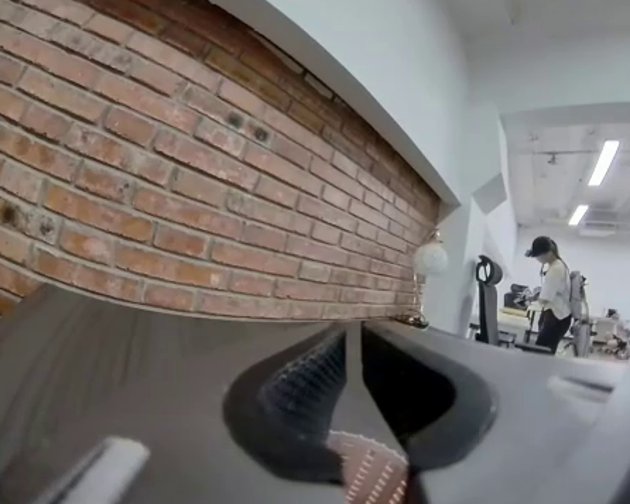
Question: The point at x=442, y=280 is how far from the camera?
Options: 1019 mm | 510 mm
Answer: 1019 mm

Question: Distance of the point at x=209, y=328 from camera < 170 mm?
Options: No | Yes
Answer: No

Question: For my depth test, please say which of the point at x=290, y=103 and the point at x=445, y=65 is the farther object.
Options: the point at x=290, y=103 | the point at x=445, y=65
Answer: the point at x=445, y=65

